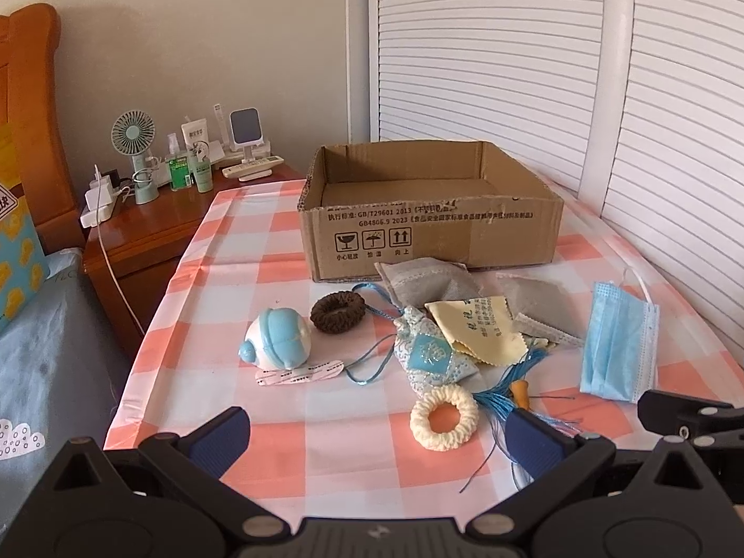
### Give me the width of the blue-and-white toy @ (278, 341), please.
4.7 cm

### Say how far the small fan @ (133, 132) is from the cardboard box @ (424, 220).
71.6 cm

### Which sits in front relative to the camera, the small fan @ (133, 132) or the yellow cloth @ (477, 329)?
the yellow cloth

